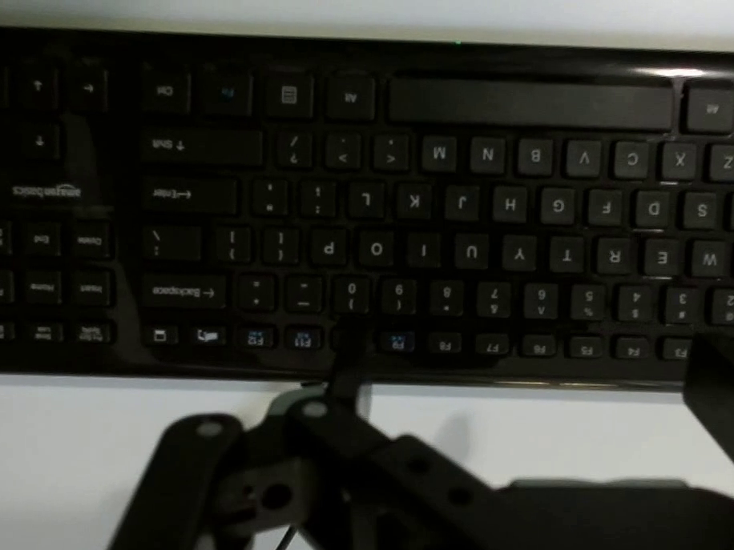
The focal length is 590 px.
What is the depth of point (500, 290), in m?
0.23
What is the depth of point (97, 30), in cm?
22.8
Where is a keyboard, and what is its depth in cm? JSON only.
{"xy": [202, 205], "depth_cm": 23.2}
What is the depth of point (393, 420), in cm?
26.4
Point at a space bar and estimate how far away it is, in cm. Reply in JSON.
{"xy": [494, 102], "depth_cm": 22.9}
